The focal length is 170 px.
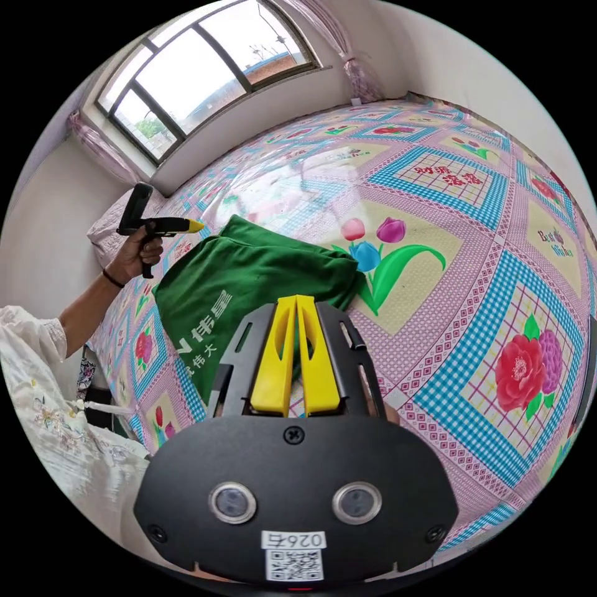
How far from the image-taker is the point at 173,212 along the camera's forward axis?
3.356 feet

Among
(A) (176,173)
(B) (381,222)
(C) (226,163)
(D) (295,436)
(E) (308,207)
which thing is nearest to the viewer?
(D) (295,436)

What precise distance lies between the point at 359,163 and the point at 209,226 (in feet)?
1.726

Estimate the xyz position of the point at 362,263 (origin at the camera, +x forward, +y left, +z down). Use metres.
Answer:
(0.247, -0.093, -0.057)

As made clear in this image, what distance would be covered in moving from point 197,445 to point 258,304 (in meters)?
0.229

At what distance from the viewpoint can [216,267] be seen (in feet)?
1.114

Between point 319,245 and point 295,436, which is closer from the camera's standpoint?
point 295,436

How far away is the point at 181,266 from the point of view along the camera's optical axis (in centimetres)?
39.5

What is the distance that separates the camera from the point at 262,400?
0.202 feet

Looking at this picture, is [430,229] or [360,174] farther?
[360,174]

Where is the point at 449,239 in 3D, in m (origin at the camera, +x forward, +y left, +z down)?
(0.201, -0.234, -0.097)

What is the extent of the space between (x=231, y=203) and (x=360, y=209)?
1.590 ft

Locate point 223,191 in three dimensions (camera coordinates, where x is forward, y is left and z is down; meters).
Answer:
(0.665, 0.348, -0.504)

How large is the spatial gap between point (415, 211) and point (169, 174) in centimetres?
261.0

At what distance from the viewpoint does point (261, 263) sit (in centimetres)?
29.5

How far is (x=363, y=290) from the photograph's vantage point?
23.0 centimetres

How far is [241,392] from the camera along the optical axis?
0.063 meters

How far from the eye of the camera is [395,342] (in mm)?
185

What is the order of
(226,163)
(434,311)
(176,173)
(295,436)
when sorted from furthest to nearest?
(176,173) > (226,163) > (434,311) > (295,436)

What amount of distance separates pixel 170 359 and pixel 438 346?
0.512 metres

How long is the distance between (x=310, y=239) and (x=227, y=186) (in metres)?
0.659

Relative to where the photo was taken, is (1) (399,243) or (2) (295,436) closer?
(2) (295,436)

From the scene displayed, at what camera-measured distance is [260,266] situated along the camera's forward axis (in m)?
0.292
